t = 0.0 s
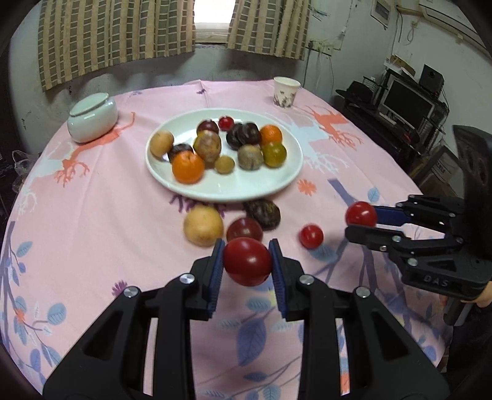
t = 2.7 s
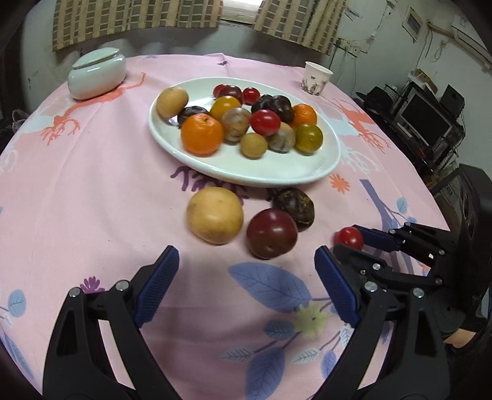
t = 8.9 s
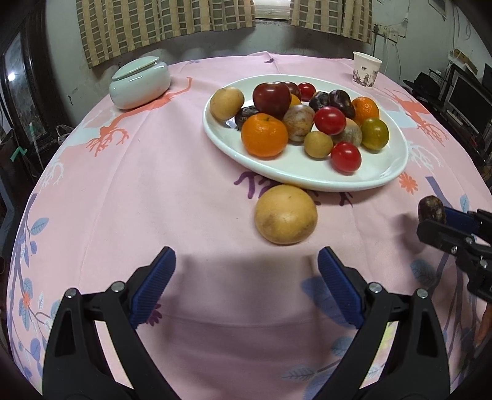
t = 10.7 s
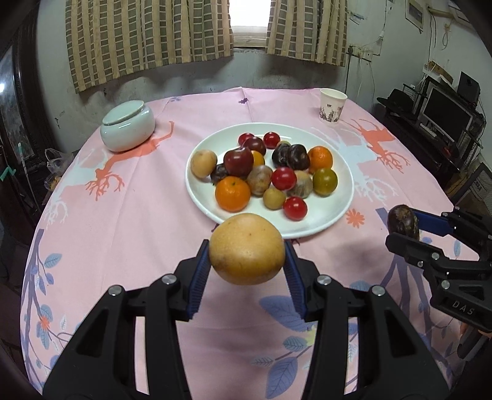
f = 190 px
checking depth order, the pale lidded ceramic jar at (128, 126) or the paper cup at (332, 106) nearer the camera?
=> The pale lidded ceramic jar.
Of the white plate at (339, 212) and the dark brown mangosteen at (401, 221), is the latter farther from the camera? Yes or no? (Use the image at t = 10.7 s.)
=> No.
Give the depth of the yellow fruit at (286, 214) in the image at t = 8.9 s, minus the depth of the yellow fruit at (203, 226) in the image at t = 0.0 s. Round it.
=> -3 inches.
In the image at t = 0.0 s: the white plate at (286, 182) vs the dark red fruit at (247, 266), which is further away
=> The white plate.
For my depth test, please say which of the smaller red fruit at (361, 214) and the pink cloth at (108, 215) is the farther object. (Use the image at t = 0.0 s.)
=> The pink cloth.
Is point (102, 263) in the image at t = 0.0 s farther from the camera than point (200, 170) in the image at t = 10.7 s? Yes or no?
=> No.
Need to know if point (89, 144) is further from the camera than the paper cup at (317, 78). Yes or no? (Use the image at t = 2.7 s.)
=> No.
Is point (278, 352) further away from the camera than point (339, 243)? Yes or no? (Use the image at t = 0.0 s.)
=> No.
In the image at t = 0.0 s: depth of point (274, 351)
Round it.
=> 5 inches.
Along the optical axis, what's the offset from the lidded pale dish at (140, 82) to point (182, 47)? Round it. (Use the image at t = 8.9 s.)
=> 18 inches.
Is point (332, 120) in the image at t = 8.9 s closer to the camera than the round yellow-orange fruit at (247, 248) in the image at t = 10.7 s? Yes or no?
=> No.
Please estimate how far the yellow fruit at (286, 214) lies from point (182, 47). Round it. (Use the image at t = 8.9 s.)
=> 41 inches.
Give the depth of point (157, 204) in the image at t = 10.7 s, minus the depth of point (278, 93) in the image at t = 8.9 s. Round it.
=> 4 inches.
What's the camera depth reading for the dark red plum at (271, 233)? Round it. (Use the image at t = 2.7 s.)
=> 5 inches.
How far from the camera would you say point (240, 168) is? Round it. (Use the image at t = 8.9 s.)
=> 7 inches.
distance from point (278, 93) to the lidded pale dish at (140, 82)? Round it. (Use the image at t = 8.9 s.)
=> 11 inches.
